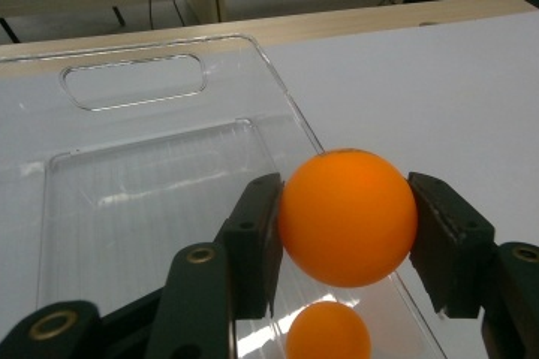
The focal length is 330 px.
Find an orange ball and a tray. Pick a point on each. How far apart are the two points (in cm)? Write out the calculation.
Orange ball: pixel (327, 335), depth ~ 14.1 cm
Tray: pixel (144, 126), depth ~ 26.0 cm
Difference in the image plane ~ 18.0 cm
Depth difference = 26.0 - 14.1 = 11.9 cm
Total distance = sqrt(difference in the image plane**2 + depth difference**2) = sqrt(18.0**2 + 11.9**2) = 21.6 cm
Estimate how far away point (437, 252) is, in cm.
7.6
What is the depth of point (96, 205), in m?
0.217
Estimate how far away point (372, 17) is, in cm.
47.0
